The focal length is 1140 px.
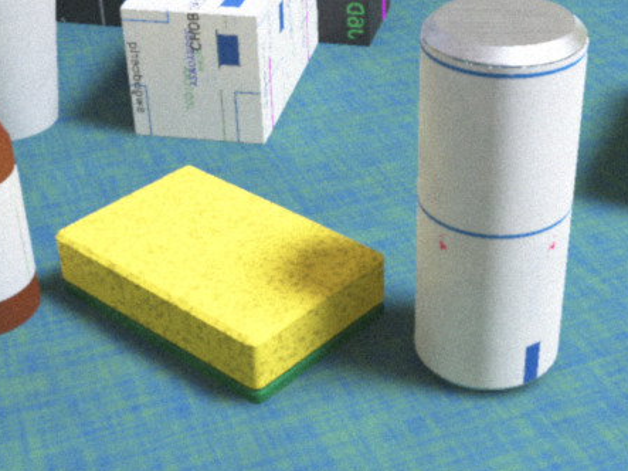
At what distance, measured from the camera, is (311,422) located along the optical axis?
0.399 metres

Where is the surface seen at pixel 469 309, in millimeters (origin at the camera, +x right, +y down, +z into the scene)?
(53, 25, 387)

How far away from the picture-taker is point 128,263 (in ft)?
1.425

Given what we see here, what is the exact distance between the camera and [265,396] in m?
0.407

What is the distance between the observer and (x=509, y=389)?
0.409 m

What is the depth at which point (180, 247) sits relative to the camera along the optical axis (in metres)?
0.442

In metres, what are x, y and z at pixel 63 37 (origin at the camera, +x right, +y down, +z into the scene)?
(-0.153, -0.121, 0.697)

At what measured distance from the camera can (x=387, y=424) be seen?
1.300 feet

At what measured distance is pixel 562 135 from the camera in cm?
35.5

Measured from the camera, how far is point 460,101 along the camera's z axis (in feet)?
1.141

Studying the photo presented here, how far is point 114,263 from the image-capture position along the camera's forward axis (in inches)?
17.13

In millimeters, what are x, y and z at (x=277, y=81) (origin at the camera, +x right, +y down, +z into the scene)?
(-19, -80, 587)
